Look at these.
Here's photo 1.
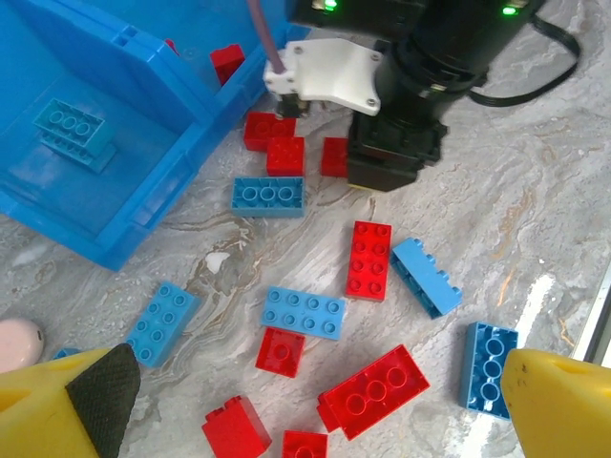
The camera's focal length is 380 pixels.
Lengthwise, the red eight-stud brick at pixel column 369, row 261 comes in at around 6.3cm.
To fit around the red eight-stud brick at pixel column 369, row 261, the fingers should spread 3.1cm.
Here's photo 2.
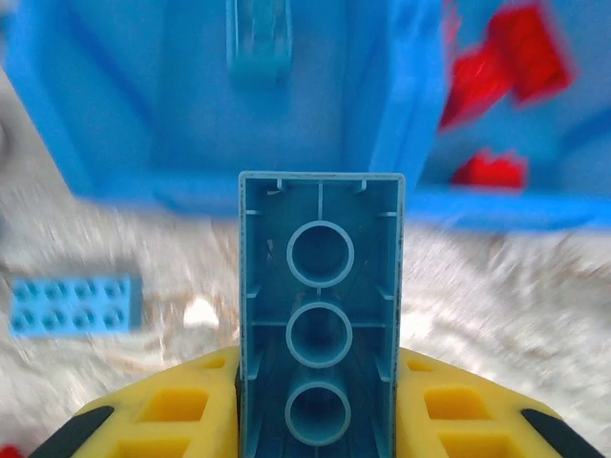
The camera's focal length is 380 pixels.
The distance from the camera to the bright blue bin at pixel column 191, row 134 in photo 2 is 24.6cm.
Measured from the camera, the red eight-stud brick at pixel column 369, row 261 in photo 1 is 30.9cm away.
